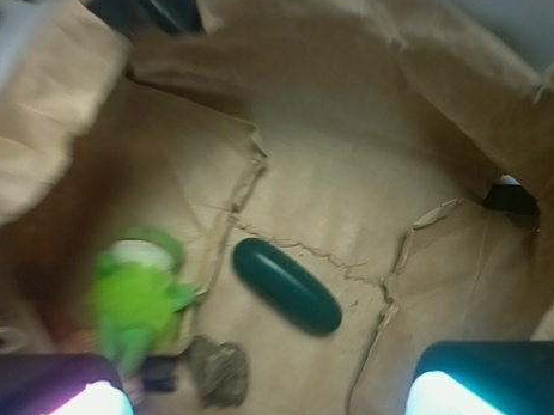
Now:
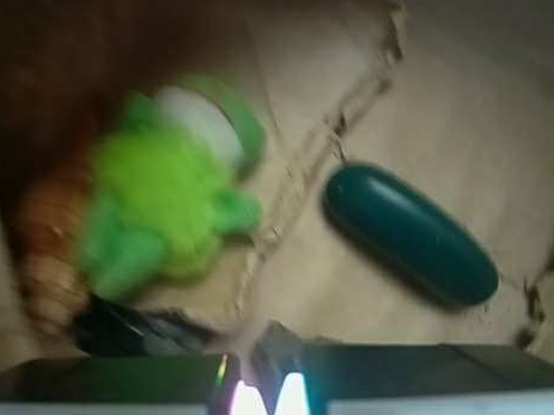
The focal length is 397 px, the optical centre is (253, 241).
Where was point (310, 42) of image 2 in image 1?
[206, 154]
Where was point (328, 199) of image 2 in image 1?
[234, 260]
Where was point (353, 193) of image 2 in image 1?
[246, 260]
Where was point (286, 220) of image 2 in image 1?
[212, 278]
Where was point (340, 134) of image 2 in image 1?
[237, 212]
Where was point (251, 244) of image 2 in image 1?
[192, 303]
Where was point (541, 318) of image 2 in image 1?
[391, 303]
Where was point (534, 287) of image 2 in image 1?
[383, 283]
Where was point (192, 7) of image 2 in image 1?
[124, 148]
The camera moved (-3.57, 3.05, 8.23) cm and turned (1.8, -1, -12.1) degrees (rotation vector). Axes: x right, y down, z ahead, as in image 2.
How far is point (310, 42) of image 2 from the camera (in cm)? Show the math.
Same point in image 1: (206, 154)
Lens distortion: small
With the camera's turn undone = (206, 154) rotated by (-1.8, 1, 12.1) degrees = (231, 160)
Shift in y = 160 - 42 = 118 px
Pixels from centre = 160 - 241 = -81 px
Depth = (focal length · move down - pixels from centre · move ahead) / shift = (397 · 3.05 - (-81) · 8.23) / 118 = (1210.85 - (-666.63)) / 118 = 1877.48 / 118 = 15.9 cm
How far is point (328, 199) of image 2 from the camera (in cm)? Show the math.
Same point in image 1: (234, 260)
Lens distortion: small
With the camera's turn undone = (234, 260) rotated by (-1.8, 1, 12.1) degrees = (236, 269)
Shift in x = 236 - 328 = -92 px
Pixels from centre = 236 - 253 = -17 px
Depth = (focal length · move right - pixels from centre · move ahead) / shift = (397 · (-3.57) - (-17) · 8.23) / (-92) = (-1417.29 - (-139.91)) / (-92) = -1277.38 / (-92) = 13.9 cm
